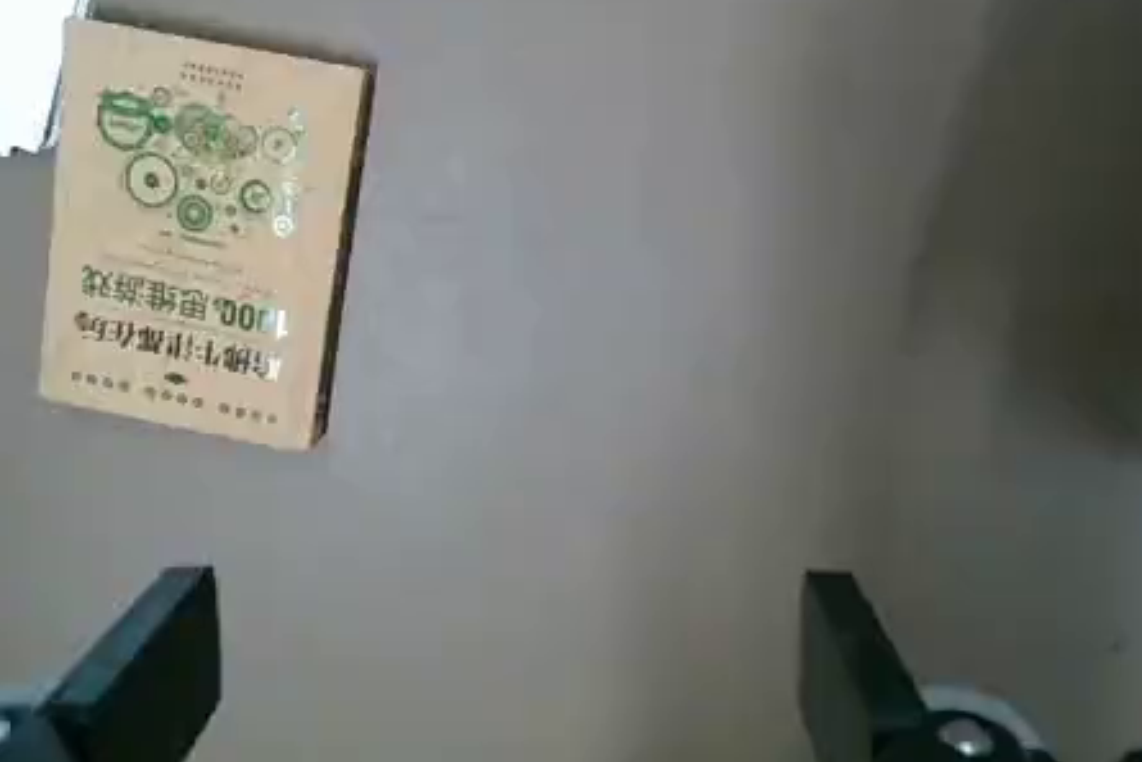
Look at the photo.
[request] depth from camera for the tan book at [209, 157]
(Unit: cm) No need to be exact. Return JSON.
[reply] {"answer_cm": 56}
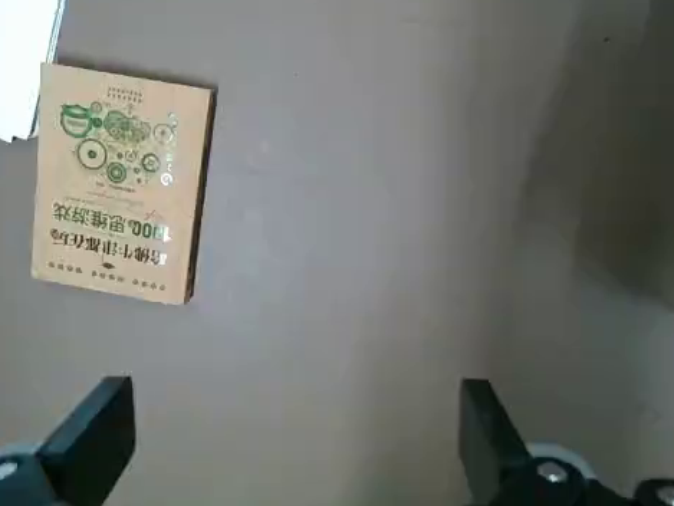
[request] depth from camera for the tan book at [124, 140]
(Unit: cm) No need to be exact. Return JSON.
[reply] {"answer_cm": 56}
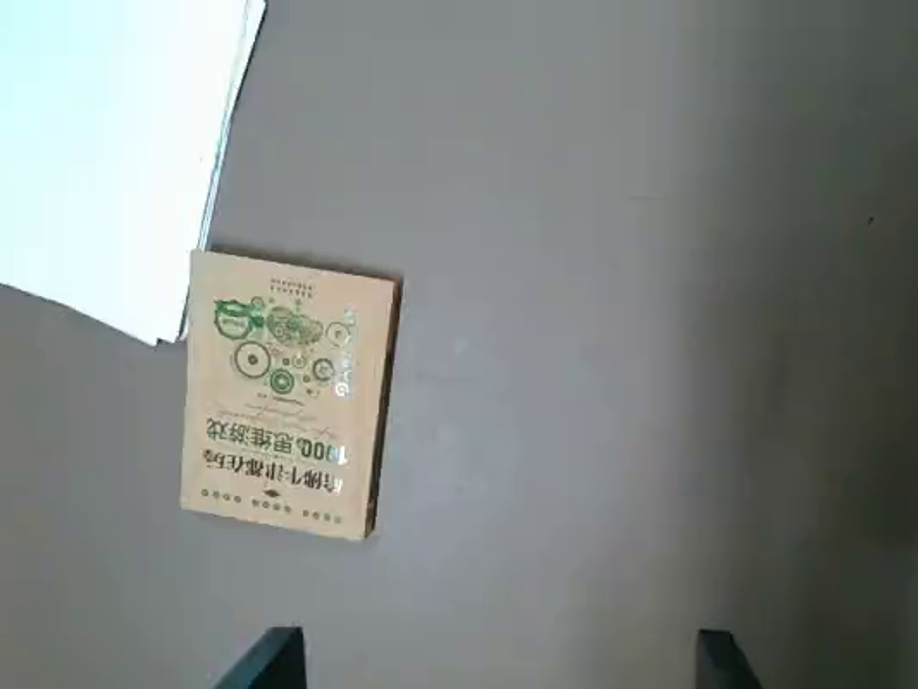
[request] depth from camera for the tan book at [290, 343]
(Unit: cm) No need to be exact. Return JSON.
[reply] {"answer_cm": 56}
